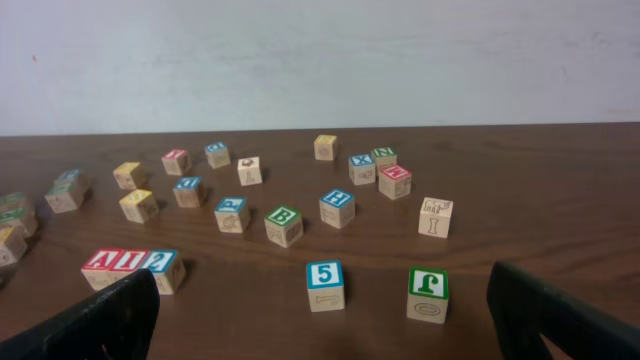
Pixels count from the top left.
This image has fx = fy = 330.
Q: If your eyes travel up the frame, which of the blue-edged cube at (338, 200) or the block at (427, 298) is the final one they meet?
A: The blue-edged cube
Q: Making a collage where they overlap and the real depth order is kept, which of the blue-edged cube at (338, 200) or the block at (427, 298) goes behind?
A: The blue-edged cube
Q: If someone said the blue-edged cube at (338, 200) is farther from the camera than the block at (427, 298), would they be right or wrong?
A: Right
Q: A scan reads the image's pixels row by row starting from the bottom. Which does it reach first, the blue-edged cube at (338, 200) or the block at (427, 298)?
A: The block
